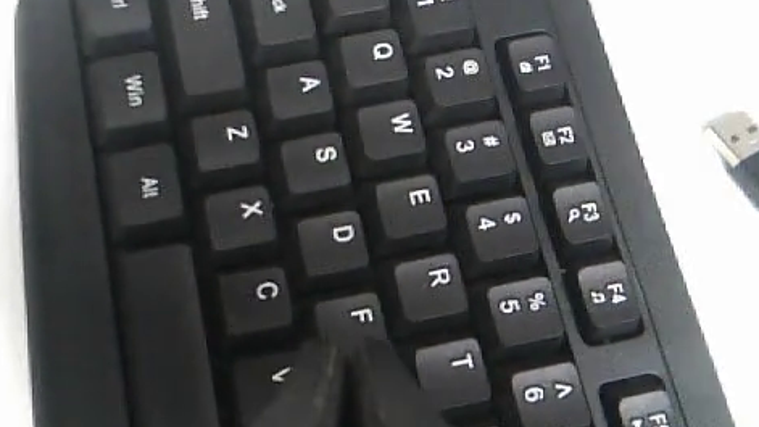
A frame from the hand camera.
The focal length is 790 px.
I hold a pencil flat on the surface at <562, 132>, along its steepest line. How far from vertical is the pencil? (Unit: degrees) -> 88
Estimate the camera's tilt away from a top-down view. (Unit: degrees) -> 18
